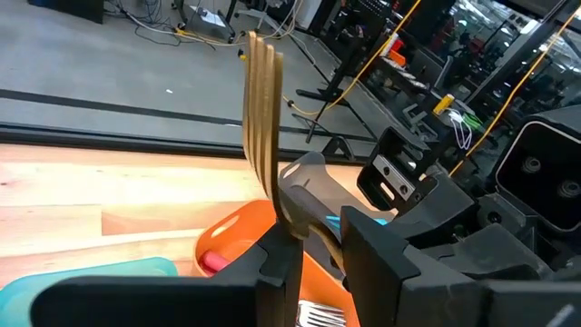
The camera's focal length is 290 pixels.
The lateral correction needed for the teal bin at (21, 291) is to the left.
To point right at the orange bin at (231, 236), I need to shift 9 centimeters left and 17 centimeters down.
Pointing the fingers straight at the gold fork at (295, 216) calls for a shift of 1 centimeter left and 1 centimeter up.
